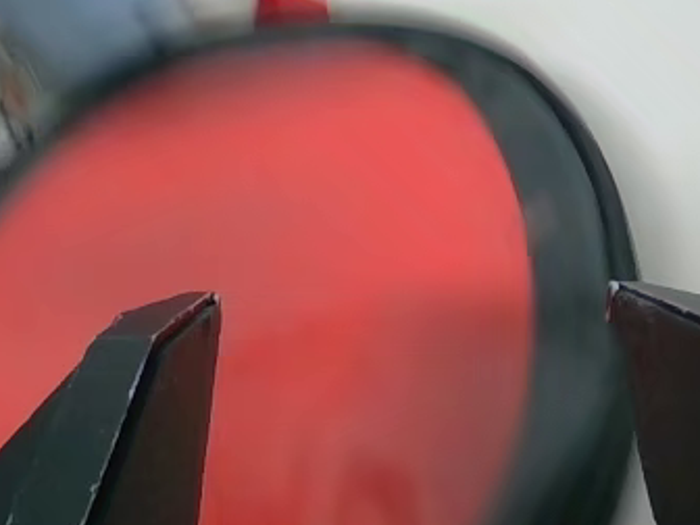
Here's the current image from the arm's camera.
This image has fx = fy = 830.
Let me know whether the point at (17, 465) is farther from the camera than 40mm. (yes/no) Yes.
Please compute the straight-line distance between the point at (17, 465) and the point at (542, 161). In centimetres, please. 11.4cm.
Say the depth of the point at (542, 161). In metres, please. 0.154m.
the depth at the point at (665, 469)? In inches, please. 3.5in.
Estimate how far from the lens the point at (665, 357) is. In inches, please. 3.5in.
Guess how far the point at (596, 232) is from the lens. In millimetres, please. 143mm.
